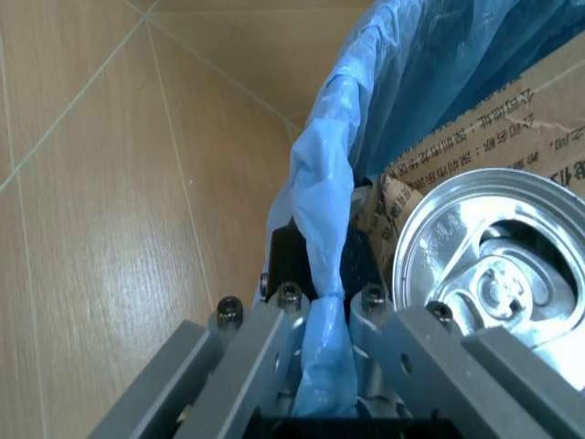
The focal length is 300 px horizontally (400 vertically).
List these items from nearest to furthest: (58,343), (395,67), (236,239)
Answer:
1. (395,67)
2. (58,343)
3. (236,239)

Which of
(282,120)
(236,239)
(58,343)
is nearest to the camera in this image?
(58,343)

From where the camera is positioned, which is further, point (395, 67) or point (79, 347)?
point (79, 347)

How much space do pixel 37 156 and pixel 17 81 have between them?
66 mm

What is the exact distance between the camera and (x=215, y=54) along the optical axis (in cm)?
37.9

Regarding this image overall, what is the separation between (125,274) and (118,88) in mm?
162

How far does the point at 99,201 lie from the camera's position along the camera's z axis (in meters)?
0.292

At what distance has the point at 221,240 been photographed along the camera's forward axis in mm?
319

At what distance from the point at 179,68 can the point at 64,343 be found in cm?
25.1

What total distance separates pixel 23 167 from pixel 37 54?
10.0cm

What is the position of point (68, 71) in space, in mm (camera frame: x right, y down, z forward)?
(-240, -121, 316)

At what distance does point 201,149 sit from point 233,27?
0.149m

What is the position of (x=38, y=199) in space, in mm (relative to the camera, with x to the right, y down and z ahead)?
(-237, -15, 276)

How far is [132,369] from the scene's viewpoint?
0.859 ft

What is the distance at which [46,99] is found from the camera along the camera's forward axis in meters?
0.302

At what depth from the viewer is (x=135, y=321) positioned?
0.895ft

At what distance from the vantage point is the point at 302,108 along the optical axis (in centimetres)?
39.9

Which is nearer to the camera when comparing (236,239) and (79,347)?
(79,347)

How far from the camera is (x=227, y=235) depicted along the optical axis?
32.2 centimetres

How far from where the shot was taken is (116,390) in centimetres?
25.4

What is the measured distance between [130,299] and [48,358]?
6.8 cm

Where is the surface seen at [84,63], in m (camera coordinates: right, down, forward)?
(-0.228, -0.131, 0.324)
